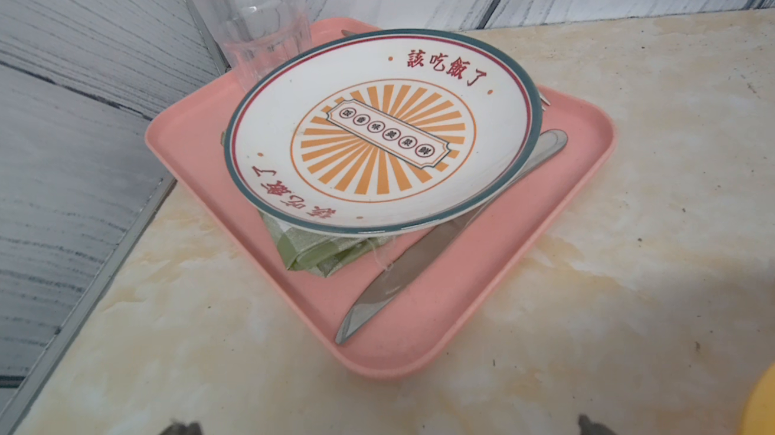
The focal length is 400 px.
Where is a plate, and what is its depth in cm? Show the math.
Position in the image: (385, 132)
Endpoints: (226, 161), (539, 104)
Apparent span = √((539 - 226)² + (161 - 104)²) = 318 px
Physical span ≈ 18.7 cm
Depth = focal length × physical span / apparent span = 400 × 18.7 / 318 = 23.5 cm
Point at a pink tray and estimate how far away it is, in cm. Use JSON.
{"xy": [408, 333], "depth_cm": 19.0}
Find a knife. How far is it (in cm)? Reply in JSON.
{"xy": [388, 284], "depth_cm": 20.3}
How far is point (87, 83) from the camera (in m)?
0.307
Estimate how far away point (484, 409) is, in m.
0.166
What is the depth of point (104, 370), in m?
0.204
